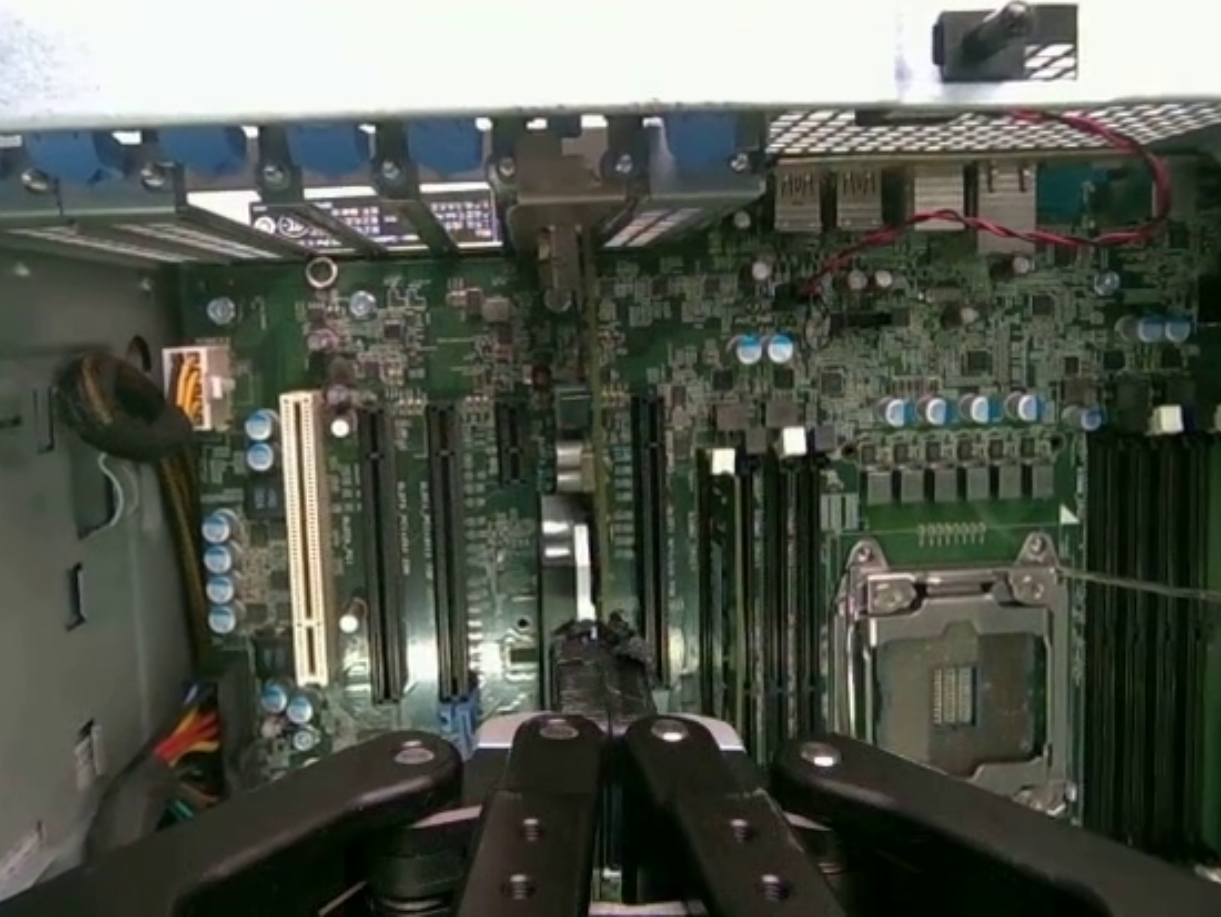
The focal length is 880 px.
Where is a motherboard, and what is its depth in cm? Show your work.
Pixel: (840, 500)
Endpoints: (203, 500), (1184, 500)
Apparent size = 1184 - 203 = 981 px
Actual size ≈ 30.4 cm
Distance from the camera = focal length * actual size / apparent size = 880 * 30.4 / 981 = 27.3 cm
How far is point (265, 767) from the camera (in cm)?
26.4
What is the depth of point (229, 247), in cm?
21.4
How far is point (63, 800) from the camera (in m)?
0.195
